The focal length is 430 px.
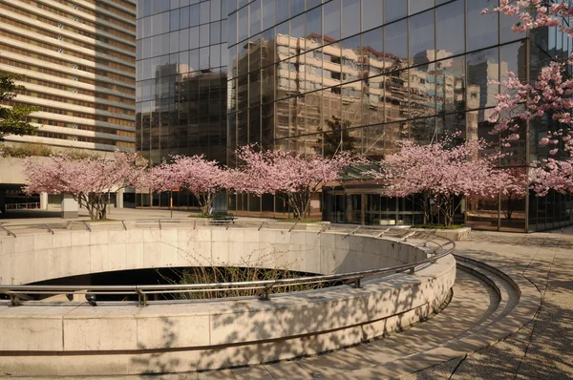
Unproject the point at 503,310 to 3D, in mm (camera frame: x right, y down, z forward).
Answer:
(4507, 2506, 8953)

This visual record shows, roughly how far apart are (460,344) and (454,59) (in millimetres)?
26854

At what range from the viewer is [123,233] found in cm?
2150

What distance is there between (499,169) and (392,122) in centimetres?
825

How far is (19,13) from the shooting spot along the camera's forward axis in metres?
79.4

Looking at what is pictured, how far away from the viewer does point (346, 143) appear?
116 ft

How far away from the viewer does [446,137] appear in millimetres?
29266

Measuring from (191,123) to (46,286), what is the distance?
194ft

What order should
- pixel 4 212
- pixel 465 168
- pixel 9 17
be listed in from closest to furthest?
pixel 465 168
pixel 4 212
pixel 9 17

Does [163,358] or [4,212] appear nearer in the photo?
[163,358]

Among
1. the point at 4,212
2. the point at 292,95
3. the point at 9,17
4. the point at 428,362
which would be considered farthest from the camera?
the point at 9,17

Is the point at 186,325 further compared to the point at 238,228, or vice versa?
the point at 238,228

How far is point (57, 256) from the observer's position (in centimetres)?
1959

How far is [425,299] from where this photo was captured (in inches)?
346

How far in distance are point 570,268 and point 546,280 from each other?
2.63 meters

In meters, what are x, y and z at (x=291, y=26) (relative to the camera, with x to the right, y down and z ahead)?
(0.50, -15.47, 40.75)

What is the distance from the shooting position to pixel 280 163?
32219mm

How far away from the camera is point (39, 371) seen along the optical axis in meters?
6.46

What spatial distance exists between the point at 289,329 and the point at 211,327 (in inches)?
49.1

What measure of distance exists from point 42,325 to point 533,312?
855 centimetres

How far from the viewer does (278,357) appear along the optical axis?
697cm

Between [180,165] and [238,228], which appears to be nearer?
[238,228]

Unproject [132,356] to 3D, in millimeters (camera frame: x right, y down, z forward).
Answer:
(-2326, 2513, 6508)
